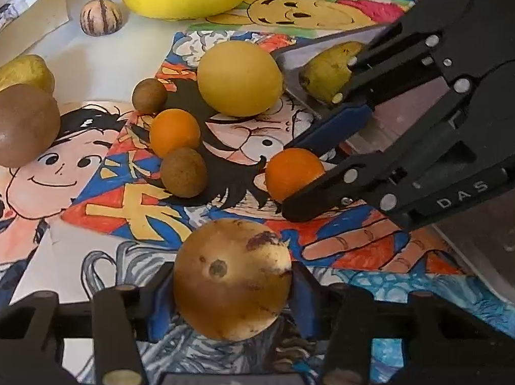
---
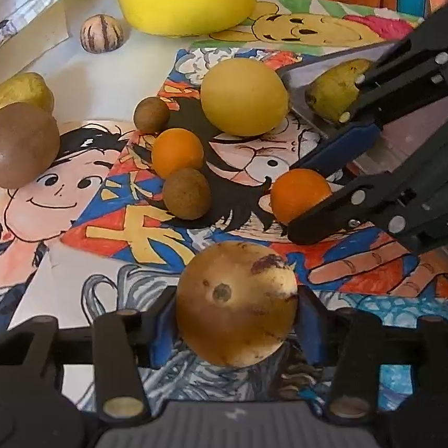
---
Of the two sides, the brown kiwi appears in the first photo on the left.
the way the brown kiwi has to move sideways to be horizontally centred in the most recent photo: right.
